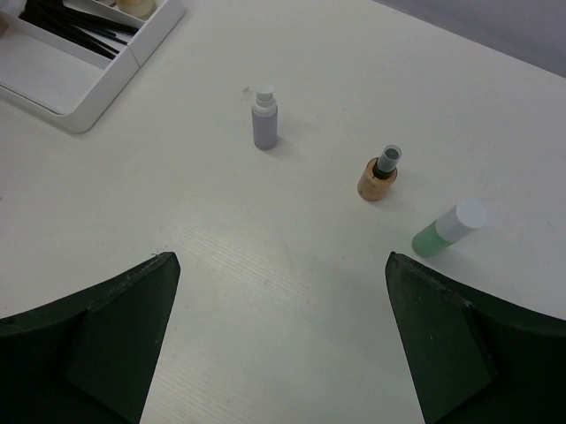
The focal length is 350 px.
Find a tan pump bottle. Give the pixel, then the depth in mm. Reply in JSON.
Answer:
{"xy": [378, 177], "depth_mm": 393}

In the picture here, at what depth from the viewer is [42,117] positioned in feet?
1.580

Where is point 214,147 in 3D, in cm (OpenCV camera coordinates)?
(-8.7, -8.4, 46.7)

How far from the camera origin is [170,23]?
0.525 meters

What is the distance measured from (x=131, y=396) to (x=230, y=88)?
1.504ft

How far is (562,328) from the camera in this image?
0.068 metres

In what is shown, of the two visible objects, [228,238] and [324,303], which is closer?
[324,303]

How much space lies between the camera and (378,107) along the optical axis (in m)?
0.490

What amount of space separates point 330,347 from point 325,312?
0.125 ft

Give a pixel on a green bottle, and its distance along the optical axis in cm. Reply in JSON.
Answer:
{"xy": [447, 229], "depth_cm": 33.9}

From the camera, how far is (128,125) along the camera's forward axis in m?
0.478

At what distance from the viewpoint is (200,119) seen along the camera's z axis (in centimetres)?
48.2

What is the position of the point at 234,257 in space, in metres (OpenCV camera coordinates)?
(-0.054, 0.056, 0.417)

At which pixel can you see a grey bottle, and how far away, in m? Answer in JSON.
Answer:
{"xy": [265, 118], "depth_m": 0.399}

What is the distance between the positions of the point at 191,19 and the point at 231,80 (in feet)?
0.451

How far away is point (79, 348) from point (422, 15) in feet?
2.212

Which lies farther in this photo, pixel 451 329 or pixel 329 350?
pixel 329 350

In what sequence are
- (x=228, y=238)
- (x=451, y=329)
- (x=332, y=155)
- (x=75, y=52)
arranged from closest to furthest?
(x=451, y=329) < (x=228, y=238) < (x=332, y=155) < (x=75, y=52)

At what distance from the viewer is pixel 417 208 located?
1.438 ft

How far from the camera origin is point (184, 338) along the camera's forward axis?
1.265ft
